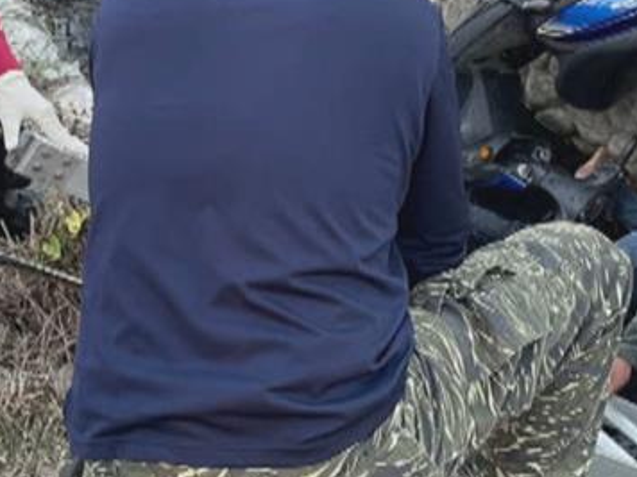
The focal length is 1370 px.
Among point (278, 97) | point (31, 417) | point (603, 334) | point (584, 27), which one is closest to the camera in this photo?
point (278, 97)

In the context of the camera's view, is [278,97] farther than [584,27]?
No

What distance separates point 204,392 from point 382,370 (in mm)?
332

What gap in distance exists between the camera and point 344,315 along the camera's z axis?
7.65 ft

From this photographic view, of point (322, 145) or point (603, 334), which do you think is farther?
point (603, 334)

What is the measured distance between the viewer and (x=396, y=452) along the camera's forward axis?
2458 mm

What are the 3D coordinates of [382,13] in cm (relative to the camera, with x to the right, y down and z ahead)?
(11, -38, 229)

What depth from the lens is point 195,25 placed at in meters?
2.23

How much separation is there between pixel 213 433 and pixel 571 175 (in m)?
3.60

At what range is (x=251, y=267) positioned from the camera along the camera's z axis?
2.24 m

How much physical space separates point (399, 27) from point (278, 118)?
0.91 ft

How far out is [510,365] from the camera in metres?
2.65

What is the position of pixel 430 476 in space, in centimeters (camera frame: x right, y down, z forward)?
(20, 43, 252)

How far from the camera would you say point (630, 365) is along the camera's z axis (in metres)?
4.28

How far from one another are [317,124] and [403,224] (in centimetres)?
55

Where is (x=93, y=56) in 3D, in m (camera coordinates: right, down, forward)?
(-0.40, -0.33, 2.42)

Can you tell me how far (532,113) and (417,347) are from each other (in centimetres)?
431

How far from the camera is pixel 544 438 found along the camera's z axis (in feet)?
9.22

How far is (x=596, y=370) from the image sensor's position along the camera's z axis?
9.25 ft

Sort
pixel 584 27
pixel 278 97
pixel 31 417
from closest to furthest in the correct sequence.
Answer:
pixel 278 97
pixel 31 417
pixel 584 27

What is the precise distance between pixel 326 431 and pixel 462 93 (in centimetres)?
376

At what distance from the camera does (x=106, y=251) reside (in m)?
2.35

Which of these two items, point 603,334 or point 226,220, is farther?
point 603,334
